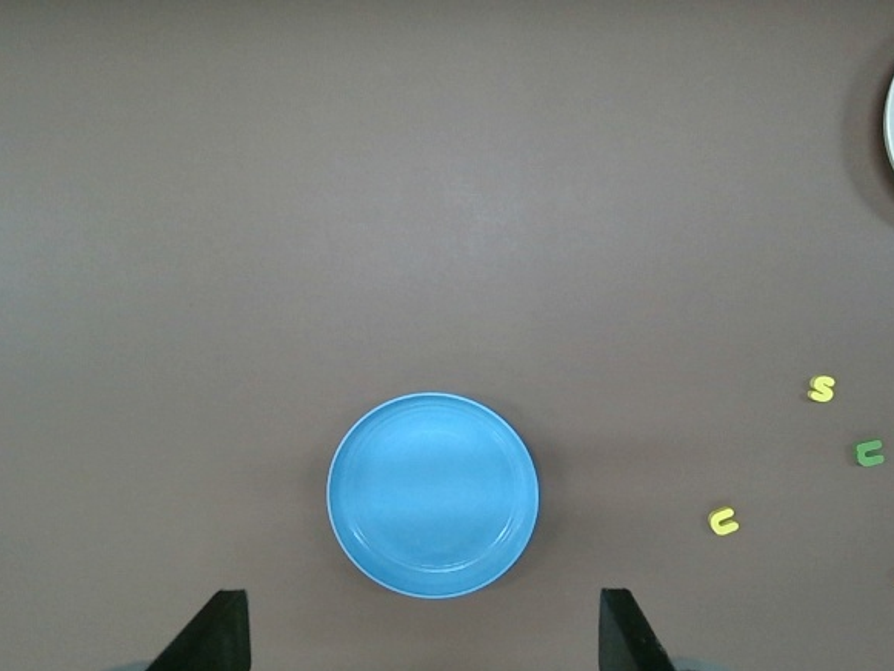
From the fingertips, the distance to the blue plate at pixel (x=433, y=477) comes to 41 centimetres.
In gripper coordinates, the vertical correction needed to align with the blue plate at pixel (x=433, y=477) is 7 centimetres down.
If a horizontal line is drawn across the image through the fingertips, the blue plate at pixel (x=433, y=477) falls above it.
